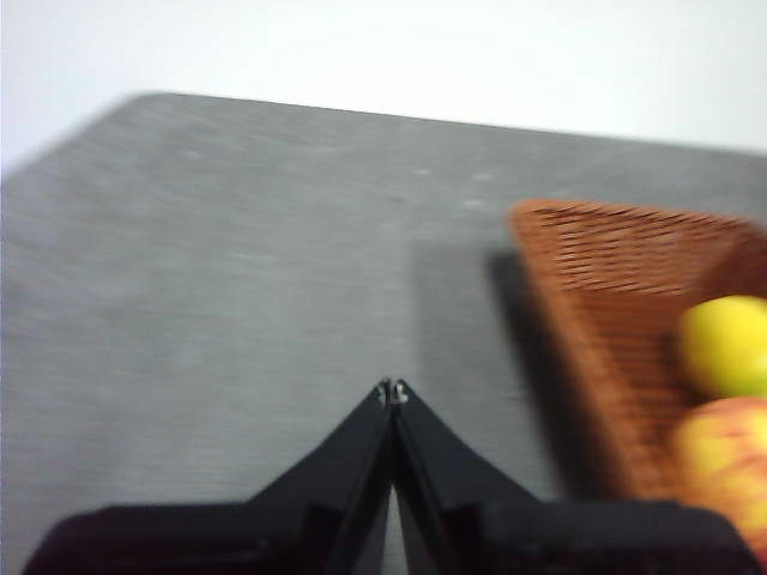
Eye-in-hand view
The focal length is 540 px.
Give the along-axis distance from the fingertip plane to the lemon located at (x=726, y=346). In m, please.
0.137 m in the pointing direction.
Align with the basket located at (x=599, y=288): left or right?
I'd say right.
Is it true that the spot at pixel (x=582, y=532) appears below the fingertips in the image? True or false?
True.
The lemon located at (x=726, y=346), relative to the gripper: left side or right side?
Right, judging by the image.
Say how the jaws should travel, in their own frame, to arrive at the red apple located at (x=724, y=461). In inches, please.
Move 5.3 in right, 2.8 in down and 2.7 in forward.
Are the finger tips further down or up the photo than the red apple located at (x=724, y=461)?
The finger tips are further up in the photo.
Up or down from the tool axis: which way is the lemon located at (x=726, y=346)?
For pointing at the lemon located at (x=726, y=346), the required vertical shift in the end effector's frame is down.
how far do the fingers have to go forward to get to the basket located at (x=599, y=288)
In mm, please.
253 mm or so.
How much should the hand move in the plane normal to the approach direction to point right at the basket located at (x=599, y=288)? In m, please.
To line the gripper up with the basket located at (x=599, y=288) in its own frame, it should move 0.149 m right and 0.065 m down.
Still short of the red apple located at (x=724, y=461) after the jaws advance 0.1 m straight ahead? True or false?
False.
